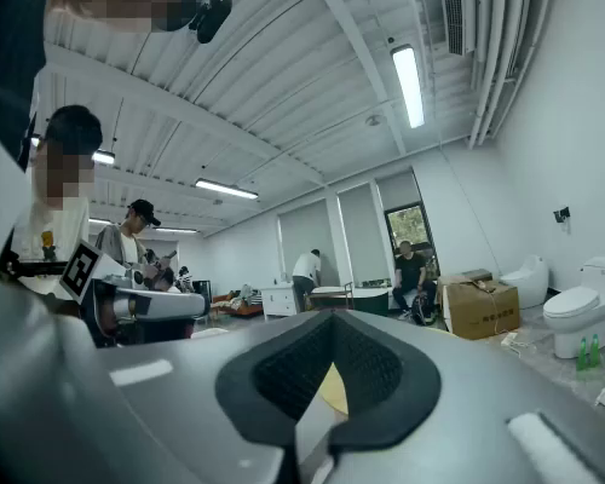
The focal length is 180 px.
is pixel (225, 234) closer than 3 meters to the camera No.
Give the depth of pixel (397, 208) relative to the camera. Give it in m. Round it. Pixel (397, 208) appears at a camera distance of 3.0 meters.
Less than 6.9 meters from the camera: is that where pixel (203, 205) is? Yes.
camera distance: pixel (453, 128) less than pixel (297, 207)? Yes.
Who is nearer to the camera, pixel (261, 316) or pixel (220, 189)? Between pixel (261, 316) and pixel (220, 189), the one more in the foreground is pixel (220, 189).
